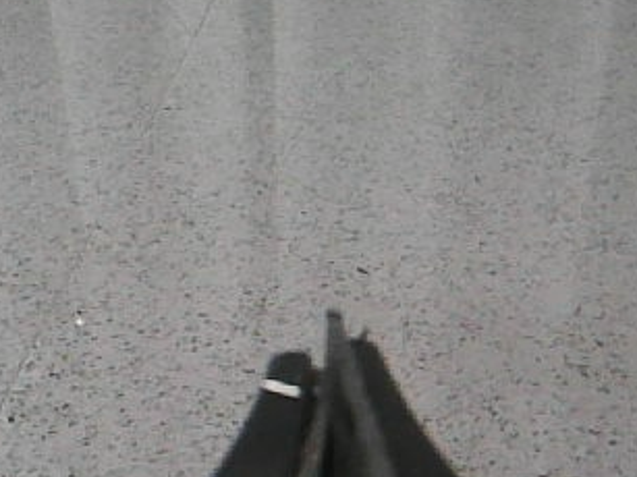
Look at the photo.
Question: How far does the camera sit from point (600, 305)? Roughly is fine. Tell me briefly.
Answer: Point (600, 305) has a depth from the camera of 0.42 m.

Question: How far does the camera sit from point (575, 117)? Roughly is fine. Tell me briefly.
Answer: Point (575, 117) has a depth from the camera of 0.56 m.

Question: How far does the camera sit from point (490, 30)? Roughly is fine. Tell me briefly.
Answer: Point (490, 30) has a depth from the camera of 0.67 m.

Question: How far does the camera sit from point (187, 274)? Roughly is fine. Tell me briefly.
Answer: Point (187, 274) has a depth from the camera of 0.43 m.

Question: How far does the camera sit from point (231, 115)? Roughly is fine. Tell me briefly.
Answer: Point (231, 115) has a depth from the camera of 0.56 m.

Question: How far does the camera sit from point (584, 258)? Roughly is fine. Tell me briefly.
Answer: Point (584, 258) has a depth from the camera of 0.44 m.

